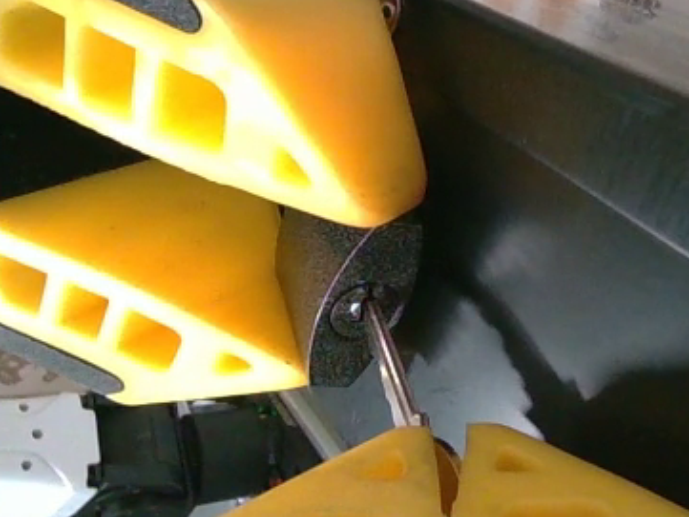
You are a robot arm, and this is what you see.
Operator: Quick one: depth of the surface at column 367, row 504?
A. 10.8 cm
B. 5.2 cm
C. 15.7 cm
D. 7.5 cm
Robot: D.
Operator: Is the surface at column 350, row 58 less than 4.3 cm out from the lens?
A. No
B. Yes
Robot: A.
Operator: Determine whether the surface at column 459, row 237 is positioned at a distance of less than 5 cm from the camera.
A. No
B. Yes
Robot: A.
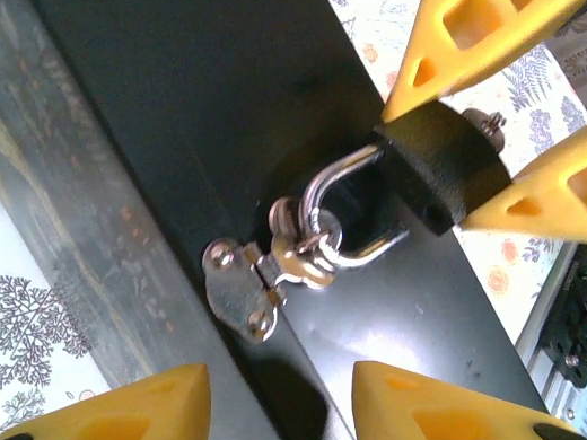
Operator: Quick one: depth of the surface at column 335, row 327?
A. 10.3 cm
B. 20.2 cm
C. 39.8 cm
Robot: A.
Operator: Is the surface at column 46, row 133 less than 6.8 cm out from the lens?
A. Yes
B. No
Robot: B.
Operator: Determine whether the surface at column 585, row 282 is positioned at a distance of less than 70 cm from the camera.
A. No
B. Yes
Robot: B.
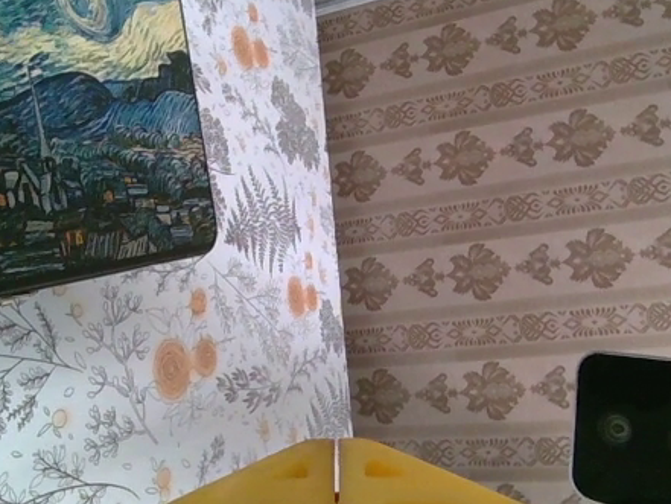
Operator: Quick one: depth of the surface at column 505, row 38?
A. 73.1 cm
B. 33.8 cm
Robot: A.
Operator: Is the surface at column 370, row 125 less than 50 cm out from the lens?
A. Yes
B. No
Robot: B.
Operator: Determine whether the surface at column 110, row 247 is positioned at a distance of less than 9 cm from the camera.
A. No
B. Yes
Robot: A.
